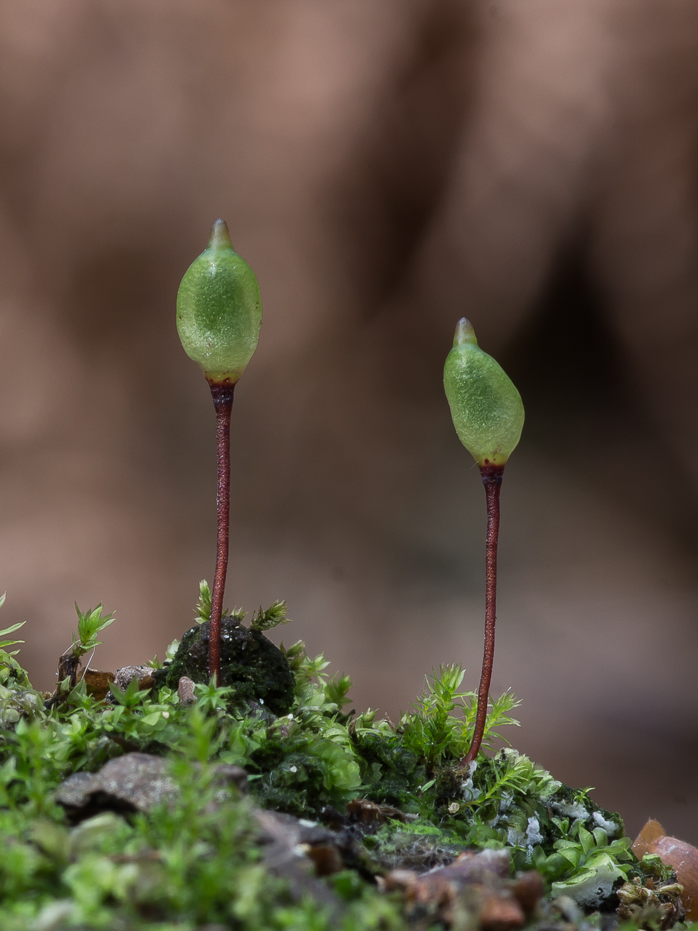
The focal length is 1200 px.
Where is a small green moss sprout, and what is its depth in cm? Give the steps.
Position in the image: (221, 365)
Edges: (218, 220), (218, 677)
Size in pixels = 677 − 220 = 457 px
Actual size ≈ 1.7 cm
Depth = focal length × actual size ÷ size in pixels = 1200 × 1.7 ÷ 457 = 4.5 cm
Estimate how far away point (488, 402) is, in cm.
4.5
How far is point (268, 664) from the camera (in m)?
0.047
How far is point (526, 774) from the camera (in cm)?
4.6
